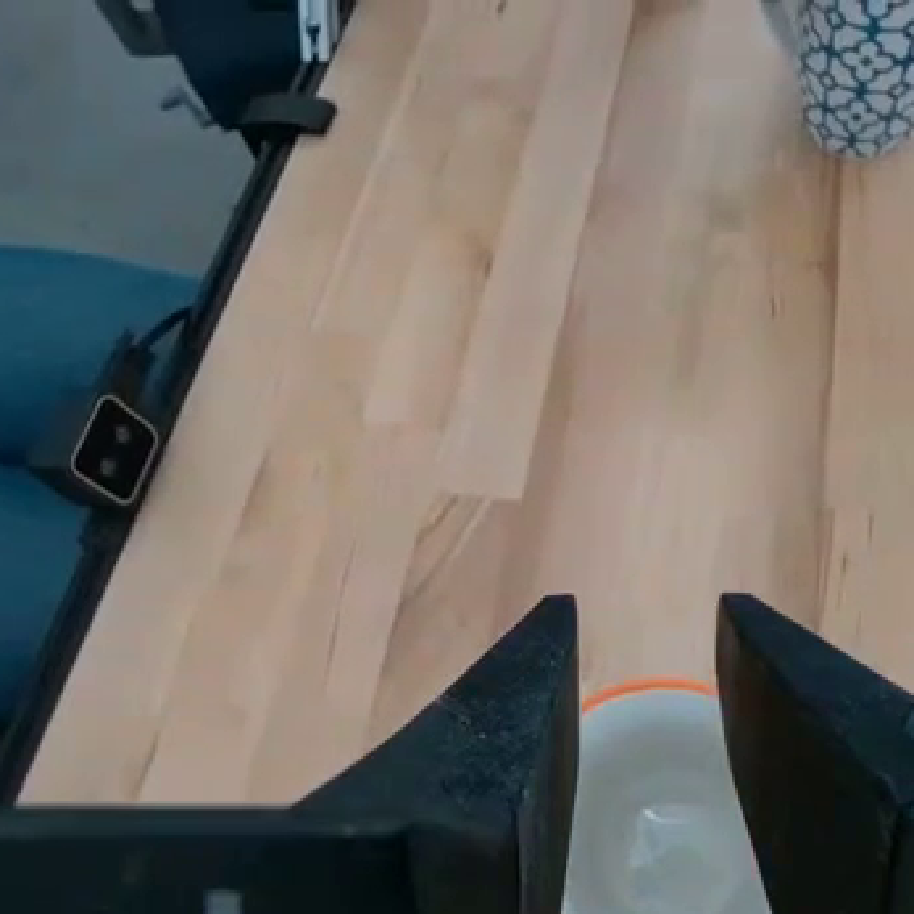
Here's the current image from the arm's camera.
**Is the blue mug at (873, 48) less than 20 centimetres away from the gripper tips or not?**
no

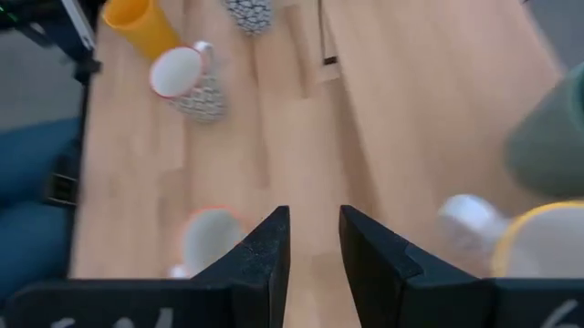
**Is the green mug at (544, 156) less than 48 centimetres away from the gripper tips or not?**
yes

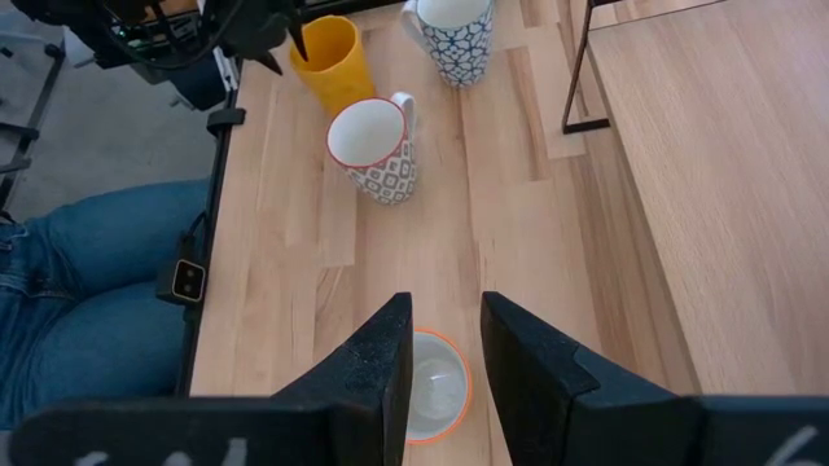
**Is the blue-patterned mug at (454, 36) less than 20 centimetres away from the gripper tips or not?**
no

